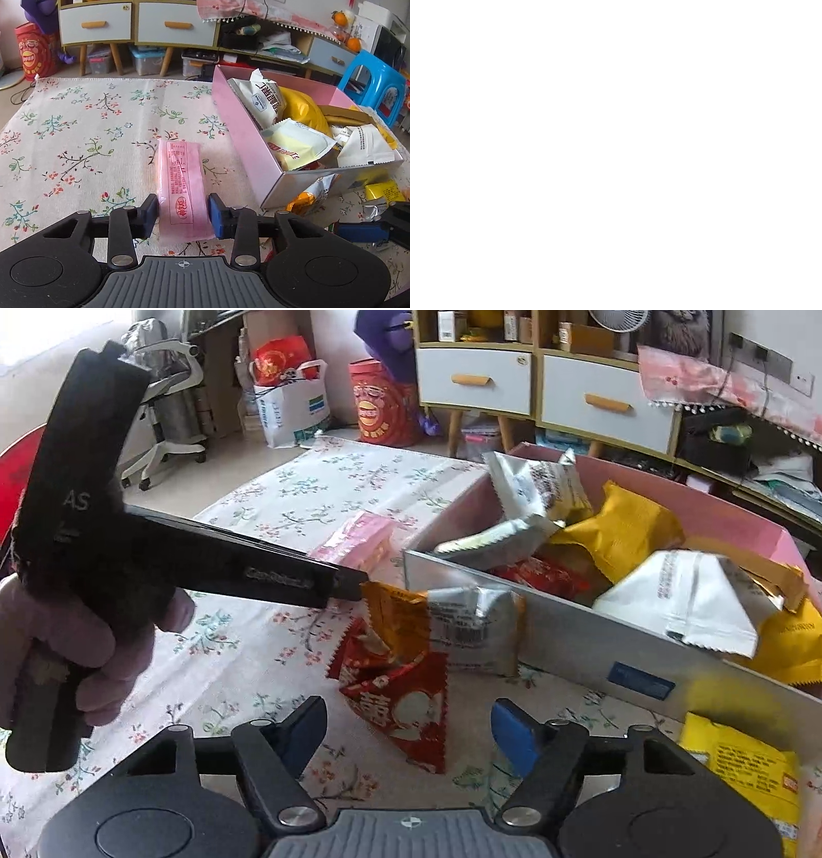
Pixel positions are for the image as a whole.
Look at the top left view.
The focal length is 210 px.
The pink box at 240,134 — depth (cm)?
~20.2cm

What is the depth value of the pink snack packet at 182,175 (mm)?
~149mm

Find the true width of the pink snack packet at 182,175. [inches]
~1.3in

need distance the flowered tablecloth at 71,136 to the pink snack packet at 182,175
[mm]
~142mm

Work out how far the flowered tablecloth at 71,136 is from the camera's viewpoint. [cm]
~21.1cm

